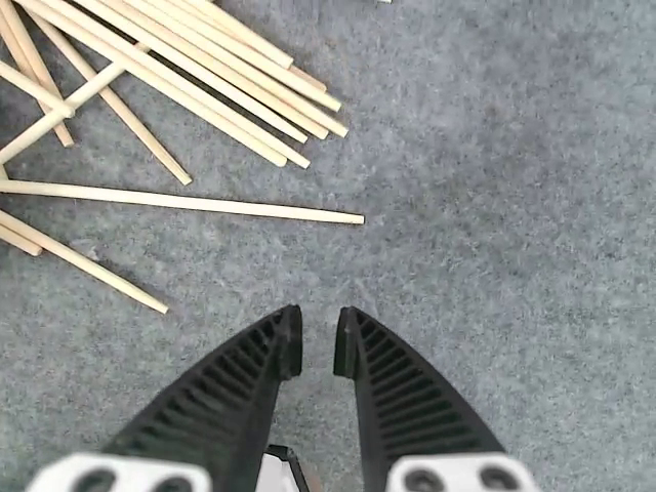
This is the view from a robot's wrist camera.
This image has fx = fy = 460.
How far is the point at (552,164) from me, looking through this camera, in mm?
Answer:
249 mm
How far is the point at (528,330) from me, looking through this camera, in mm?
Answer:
259 mm
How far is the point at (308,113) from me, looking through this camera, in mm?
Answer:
229 mm
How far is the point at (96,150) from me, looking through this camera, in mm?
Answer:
222 mm
